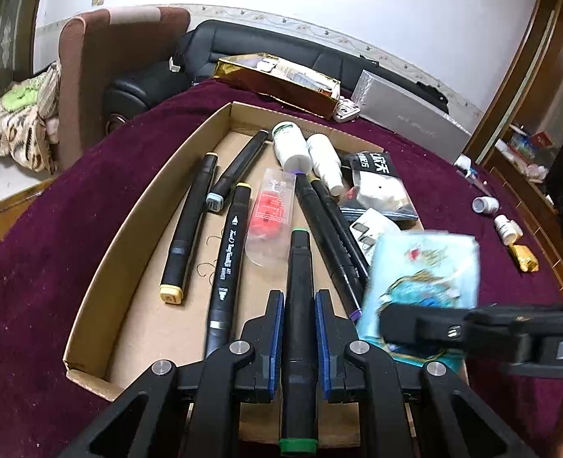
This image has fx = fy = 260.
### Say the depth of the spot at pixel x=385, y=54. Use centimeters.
About 129.5 cm

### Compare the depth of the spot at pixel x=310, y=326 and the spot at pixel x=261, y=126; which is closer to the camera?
The spot at pixel x=310, y=326

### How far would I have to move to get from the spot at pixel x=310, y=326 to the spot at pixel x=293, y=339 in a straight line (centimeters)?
About 1.0 cm

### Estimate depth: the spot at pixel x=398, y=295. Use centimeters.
About 10.9 cm

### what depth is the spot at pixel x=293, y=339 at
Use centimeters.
About 10.0 cm

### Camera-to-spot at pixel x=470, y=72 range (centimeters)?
About 120.0 cm

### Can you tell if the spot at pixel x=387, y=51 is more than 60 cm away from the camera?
Yep

